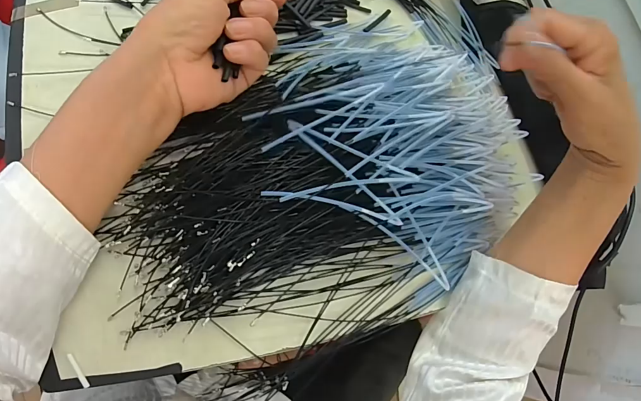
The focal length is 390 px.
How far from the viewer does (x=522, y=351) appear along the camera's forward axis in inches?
9.57

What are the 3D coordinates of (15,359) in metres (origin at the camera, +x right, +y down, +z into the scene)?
(-0.168, 0.083, 0.152)

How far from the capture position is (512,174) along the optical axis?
301 millimetres

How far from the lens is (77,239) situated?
17.6 cm

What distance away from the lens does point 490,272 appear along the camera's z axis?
0.858 feet

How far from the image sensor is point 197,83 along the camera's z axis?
19.7 cm

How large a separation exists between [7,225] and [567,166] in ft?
1.112

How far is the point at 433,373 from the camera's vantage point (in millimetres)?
260

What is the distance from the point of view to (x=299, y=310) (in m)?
0.248

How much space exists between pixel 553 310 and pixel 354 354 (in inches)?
14.49

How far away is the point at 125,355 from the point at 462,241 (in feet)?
0.852

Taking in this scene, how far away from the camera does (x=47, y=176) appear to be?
0.159m

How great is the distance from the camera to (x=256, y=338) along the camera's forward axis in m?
0.239

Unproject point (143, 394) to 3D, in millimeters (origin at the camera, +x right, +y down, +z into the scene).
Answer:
(-192, 212, 356)

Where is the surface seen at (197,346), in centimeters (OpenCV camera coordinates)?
(-7.7, 9.2, 22.5)

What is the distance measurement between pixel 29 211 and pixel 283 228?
5.87 inches
